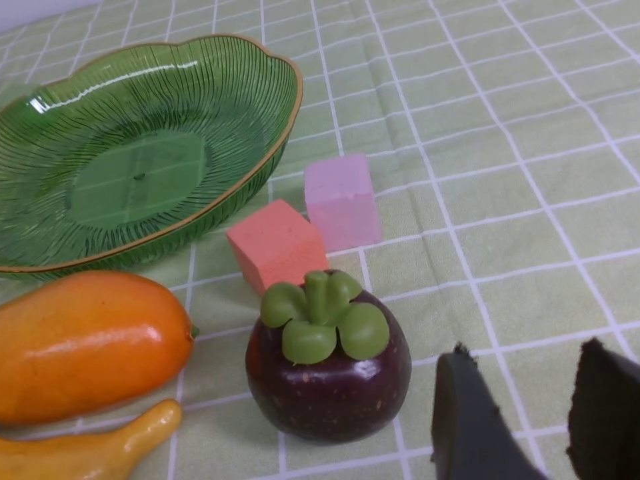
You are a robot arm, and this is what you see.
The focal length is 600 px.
Prompt: Given a maximum jaw aperture of 2 in, is the mangosteen seen at column 326, row 354 narrow enough to be grasped between the jaws?
A: No B: Yes
Response: A

Prompt: if the fingers only open to 3 in, is the pink cube seen at column 338, row 182 too wide for them?
A: No B: Yes
Response: A

Prompt: Quick one: in the image, is the pink cube seen at column 338, row 182 down or up from the mangosteen seen at column 326, row 354?
A: up B: down
Response: A

Prompt: Quick one: is the mangosteen seen at column 326, row 354 farther from the lens than the pink cube seen at column 338, row 182, or closer?
A: farther B: closer
Response: B

